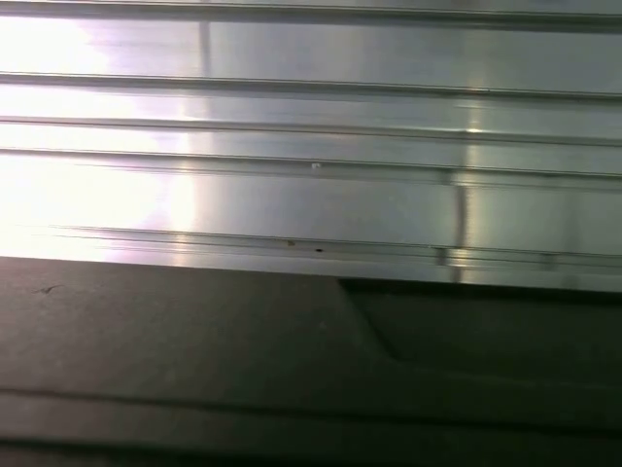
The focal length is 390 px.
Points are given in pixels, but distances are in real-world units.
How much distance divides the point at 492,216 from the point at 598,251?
6.3cm

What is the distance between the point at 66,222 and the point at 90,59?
9.1 cm

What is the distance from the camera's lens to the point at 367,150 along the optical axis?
8.28 inches

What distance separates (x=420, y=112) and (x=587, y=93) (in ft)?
0.279

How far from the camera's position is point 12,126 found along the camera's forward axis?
0.213 metres

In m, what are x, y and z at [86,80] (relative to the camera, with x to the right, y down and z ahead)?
(-0.121, -0.084, 0.205)

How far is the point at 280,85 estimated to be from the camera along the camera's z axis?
0.660 ft

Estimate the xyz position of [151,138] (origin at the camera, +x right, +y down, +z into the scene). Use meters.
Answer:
(-0.088, -0.054, 0.211)

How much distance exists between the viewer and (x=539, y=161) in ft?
0.686

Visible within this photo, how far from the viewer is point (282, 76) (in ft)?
0.657

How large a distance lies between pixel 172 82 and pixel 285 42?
0.207ft

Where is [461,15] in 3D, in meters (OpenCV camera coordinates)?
(0.076, -0.113, 0.195)

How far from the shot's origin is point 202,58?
20.0 cm

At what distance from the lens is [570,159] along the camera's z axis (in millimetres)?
208

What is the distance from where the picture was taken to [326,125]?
207 millimetres

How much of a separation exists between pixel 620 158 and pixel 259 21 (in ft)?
0.671

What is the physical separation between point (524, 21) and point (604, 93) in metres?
0.056

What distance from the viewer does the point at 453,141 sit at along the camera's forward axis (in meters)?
0.209
